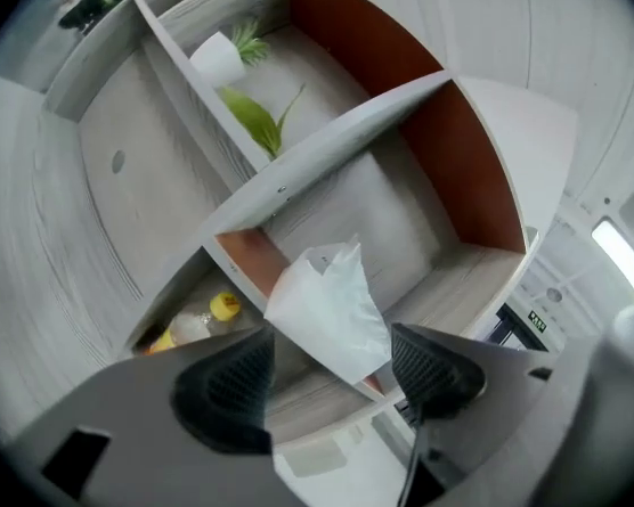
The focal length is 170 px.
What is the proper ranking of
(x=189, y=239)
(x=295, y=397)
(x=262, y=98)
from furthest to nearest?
1. (x=295, y=397)
2. (x=262, y=98)
3. (x=189, y=239)

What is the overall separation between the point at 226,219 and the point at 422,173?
0.294m

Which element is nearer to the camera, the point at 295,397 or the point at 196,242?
the point at 196,242

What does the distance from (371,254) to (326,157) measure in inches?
6.58

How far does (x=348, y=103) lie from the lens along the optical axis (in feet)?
0.709

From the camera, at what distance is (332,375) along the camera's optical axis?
24.5 centimetres

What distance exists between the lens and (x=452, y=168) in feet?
0.604

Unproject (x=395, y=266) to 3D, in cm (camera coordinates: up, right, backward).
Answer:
(-2.2, 13.0, -27.0)

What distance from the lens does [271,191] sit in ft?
0.443

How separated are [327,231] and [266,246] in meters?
0.093

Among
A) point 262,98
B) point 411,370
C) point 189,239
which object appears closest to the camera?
point 411,370

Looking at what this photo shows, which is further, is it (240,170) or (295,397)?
(295,397)

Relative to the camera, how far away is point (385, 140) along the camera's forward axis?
0.228m

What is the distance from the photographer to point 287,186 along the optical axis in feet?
0.506

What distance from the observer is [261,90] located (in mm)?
205

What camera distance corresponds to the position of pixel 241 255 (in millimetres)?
139

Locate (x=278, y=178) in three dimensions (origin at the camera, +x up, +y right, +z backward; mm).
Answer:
(54, -28, -116)

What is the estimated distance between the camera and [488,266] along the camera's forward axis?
0.600ft

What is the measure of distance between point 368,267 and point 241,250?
19.5 cm

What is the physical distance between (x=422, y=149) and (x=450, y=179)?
6.4 centimetres

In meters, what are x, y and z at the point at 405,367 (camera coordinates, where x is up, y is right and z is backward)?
(-0.056, 0.042, -0.069)

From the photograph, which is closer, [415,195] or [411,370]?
[411,370]

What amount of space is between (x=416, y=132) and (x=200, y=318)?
1.279 feet
